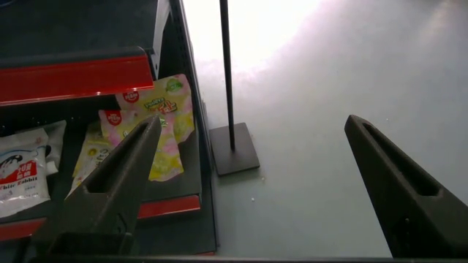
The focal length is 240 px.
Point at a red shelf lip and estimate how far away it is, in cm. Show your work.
Pixel: (115, 75)
Edges: (73, 62), (76, 97)
Size in pixels = sqrt((76 - 73)^2 + (97 - 62)^2) = 35 px
Actual size: about 3.9 cm
Distance from the camera = focal length * actual size / size in pixels = 240 * 3.9 / 35 = 26.7 cm
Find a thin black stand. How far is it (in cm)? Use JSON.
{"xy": [236, 159], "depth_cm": 114.2}
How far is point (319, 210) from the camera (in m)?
1.026
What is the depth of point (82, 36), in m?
0.286
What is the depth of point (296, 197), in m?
1.055
